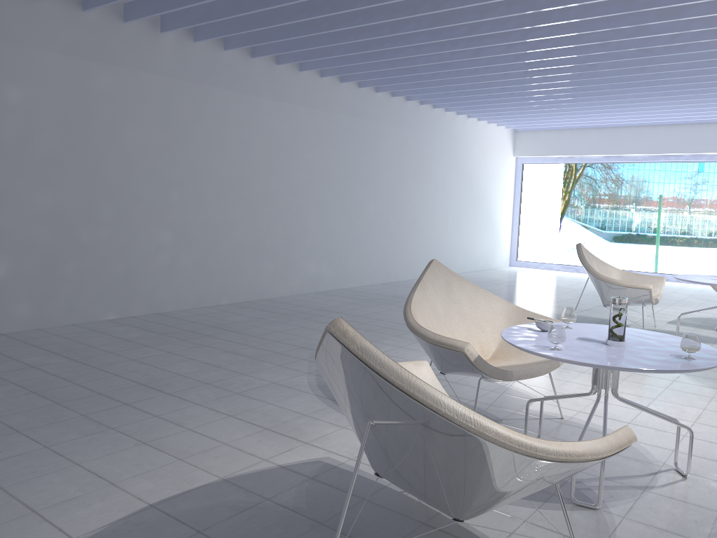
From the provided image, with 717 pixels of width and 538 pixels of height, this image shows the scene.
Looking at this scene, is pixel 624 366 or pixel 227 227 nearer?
pixel 624 366

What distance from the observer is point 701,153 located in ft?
31.0

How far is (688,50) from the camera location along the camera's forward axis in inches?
212

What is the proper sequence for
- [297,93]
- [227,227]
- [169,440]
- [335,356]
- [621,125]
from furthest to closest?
[621,125]
[297,93]
[227,227]
[169,440]
[335,356]

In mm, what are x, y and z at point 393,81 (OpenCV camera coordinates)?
(406, -2192, 7268)

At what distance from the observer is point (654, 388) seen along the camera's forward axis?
12.3 feet

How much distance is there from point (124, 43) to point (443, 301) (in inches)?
142

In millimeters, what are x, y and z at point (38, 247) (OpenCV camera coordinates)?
(-2440, -163, 4729)

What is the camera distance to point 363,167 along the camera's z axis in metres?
7.80

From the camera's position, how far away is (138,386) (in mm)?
3424

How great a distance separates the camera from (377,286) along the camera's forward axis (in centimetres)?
802

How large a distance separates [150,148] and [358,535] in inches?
170

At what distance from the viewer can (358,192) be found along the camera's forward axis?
7762 mm

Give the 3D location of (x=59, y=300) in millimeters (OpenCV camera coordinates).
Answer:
(-2356, 251, 4898)

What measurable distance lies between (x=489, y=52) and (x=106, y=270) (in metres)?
3.93

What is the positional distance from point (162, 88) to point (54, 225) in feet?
5.03

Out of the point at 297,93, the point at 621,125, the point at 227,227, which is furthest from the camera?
the point at 621,125

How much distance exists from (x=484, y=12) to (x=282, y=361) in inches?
116

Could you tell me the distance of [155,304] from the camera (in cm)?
559

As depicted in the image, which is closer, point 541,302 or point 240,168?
point 240,168

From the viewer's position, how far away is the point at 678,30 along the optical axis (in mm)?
4793

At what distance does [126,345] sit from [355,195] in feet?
13.1

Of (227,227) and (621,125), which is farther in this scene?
(621,125)
